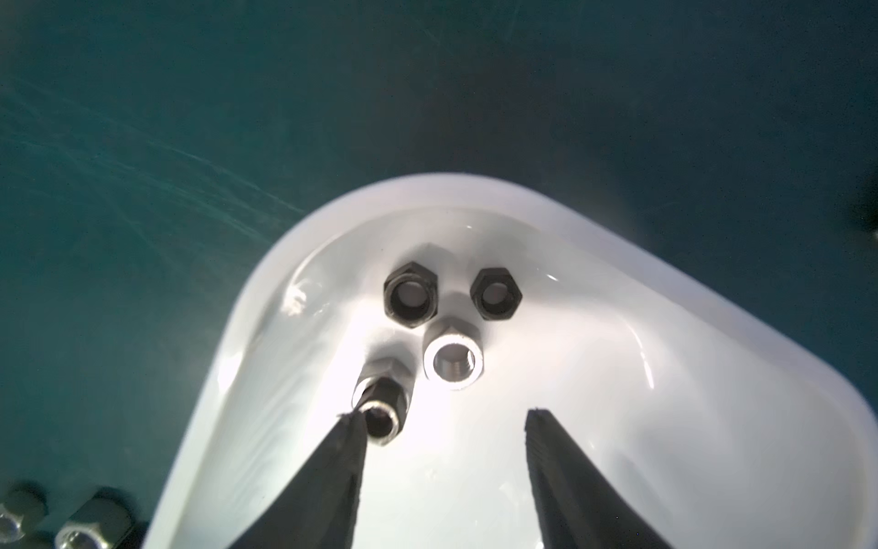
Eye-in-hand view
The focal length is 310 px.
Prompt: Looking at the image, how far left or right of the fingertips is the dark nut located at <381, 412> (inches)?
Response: 1in to the left.

